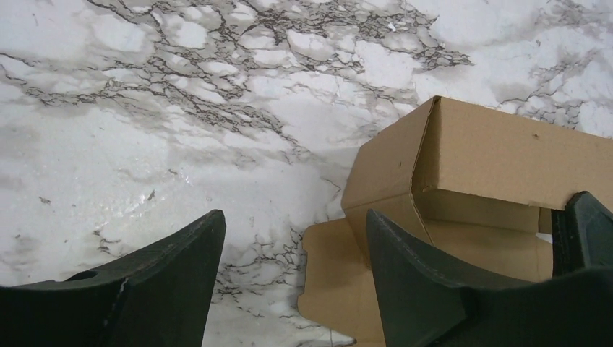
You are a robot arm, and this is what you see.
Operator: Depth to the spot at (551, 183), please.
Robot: 16.7 cm
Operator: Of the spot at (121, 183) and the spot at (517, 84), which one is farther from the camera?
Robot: the spot at (517, 84)
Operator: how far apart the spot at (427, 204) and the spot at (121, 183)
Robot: 21.7 cm
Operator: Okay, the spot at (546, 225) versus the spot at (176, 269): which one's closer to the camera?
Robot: the spot at (176, 269)
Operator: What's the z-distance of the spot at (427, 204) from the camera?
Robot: 24.7 cm
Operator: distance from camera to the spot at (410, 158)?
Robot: 16.0 cm
